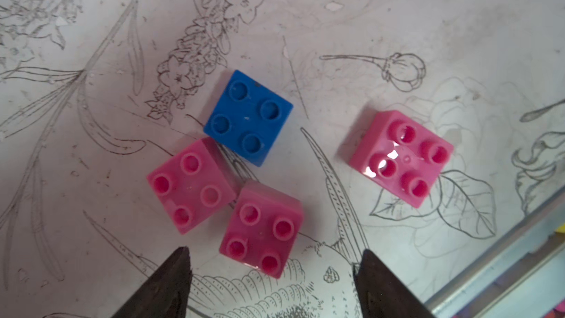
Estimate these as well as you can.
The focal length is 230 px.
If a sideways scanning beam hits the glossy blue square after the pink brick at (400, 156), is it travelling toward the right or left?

left

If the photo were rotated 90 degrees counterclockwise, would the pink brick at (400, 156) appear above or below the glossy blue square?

above

